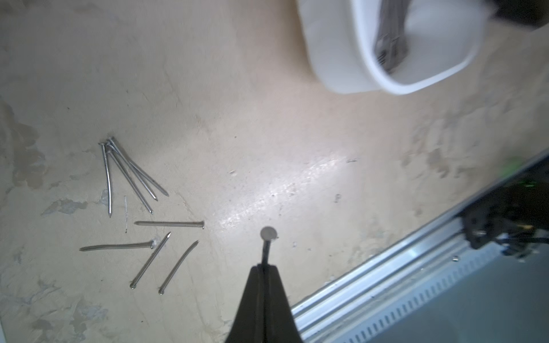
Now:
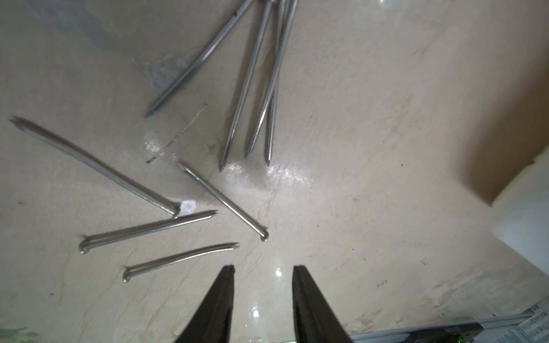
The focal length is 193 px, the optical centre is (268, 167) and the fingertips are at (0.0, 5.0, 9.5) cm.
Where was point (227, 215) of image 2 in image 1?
[176, 230]
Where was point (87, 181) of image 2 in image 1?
[114, 255]
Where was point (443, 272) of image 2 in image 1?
[389, 151]
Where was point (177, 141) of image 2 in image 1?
[128, 216]
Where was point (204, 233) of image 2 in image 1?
[176, 246]
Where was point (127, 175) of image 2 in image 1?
[124, 243]
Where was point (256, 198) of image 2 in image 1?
[181, 212]
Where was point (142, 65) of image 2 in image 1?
[97, 202]
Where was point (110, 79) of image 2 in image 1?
[93, 214]
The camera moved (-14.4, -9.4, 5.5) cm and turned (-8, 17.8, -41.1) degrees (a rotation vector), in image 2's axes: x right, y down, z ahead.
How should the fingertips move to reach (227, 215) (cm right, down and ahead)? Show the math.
Same point in image 1: (176, 230)
Lens distortion: small
With the camera's turn undone = (176, 230) rotated by (8, -17.8, 41.1) degrees = (77, 98)
Disparity in x = 77 - 227 = -150 px
Pixels from centre = 77 - 268 = -191 px
Depth = (focal length * move right - pixels from centre * move ahead) / disparity = (193 * (-14.4) - (-191) * 5.5) / (-150) = (-2779.2 - (-1050.5)) / (-150) = -1728.7 / (-150) = 11.5 cm
Right of the camera: about -2.4 cm
Down from the camera: about 2.7 cm
From the fingertips = (right, down, depth) - fingertips = (-2.4, 2.7, 11.5) - (0.0, 5.0, 9.5) = (-2.4, -2.3, 2.0) cm
If I closed now, would that point be between the fingertips? no
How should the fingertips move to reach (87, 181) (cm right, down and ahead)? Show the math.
Same point in image 1: (114, 255)
Lens distortion: small
With the camera's turn undone = (114, 255) rotated by (8, -17.8, 41.1) degrees = (-39, 59)
Disparity in x = -39 - 87 = -126 px
Pixels from centre = -39 - 268 = -307 px
Depth = (focal length * move right - pixels from centre * move ahead) / disparity = (193 * (-14.4) - (-307) * 5.5) / (-126) = (-2779.2 - (-1688.5)) / (-126) = -1090.7 / (-126) = 8.7 cm
Right of the camera = (x - centre x) * depth / focal length = (87 - 268) * 8.7 / 193 = -8.2 cm
Down from the camera = (y - centre y) * depth / focal length = (181 - 167) * 8.7 / 193 = 0.6 cm
From the fingertips = (right, down, depth) - fingertips = (-8.2, 0.6, 8.7) - (0.0, 5.0, 9.5) = (-8.2, -4.4, -0.8) cm
If I closed now, would that point be between the fingertips? no
